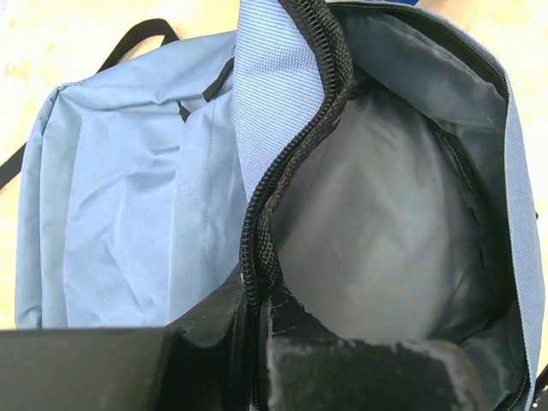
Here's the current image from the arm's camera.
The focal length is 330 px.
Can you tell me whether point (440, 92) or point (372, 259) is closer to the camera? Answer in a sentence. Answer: Point (440, 92) is closer.
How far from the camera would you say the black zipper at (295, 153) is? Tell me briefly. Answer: 11.3 cm or so.
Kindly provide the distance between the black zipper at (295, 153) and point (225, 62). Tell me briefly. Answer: Around 19.6 cm.
